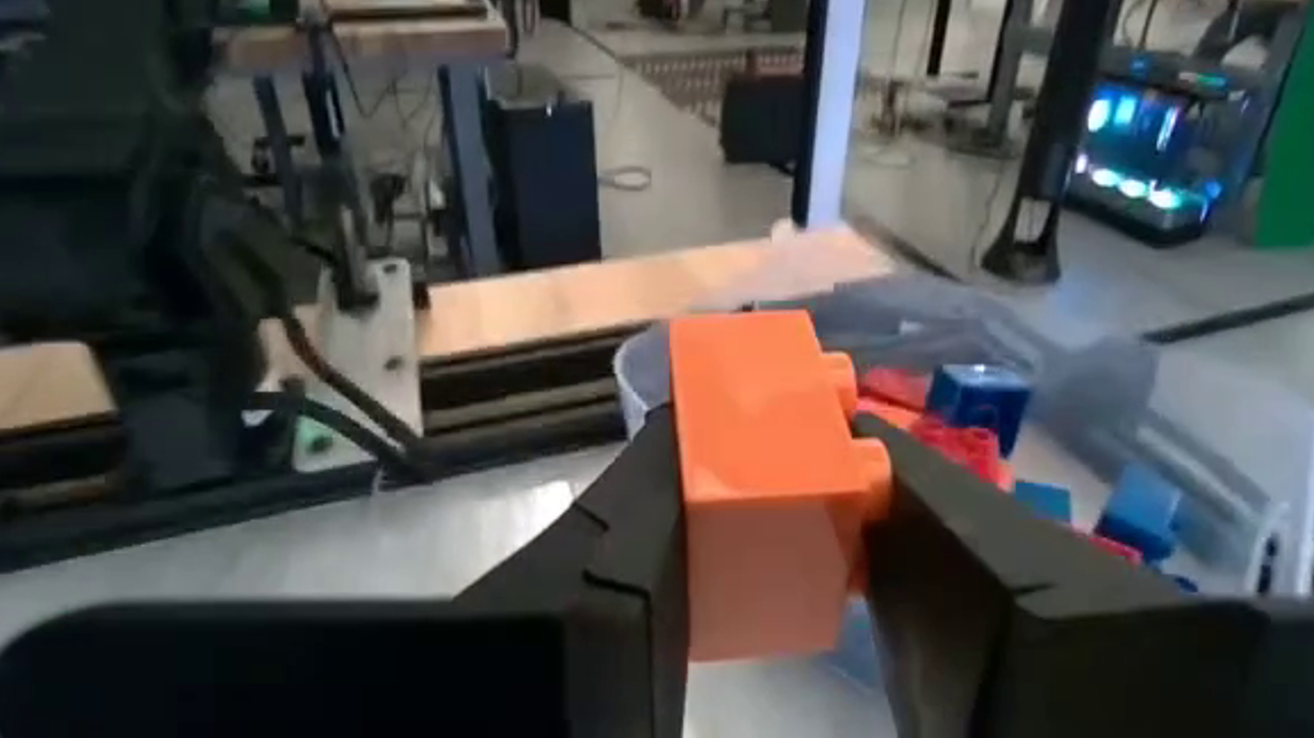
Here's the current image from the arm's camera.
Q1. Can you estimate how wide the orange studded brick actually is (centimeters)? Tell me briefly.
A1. 2.4cm or so.

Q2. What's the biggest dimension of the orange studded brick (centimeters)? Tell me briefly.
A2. Probably 4.5cm.

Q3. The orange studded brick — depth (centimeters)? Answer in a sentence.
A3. It's 8.0cm away.

